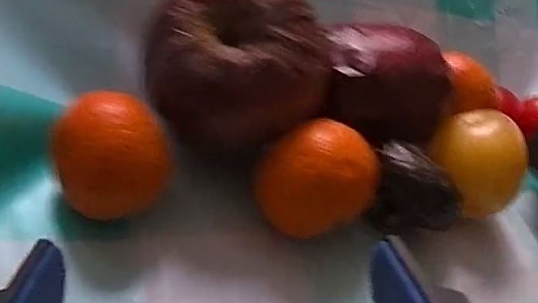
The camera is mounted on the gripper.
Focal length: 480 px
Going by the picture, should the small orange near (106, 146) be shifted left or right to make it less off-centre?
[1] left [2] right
2
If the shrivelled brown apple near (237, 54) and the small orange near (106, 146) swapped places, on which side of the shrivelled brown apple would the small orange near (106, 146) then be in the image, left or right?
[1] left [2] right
2
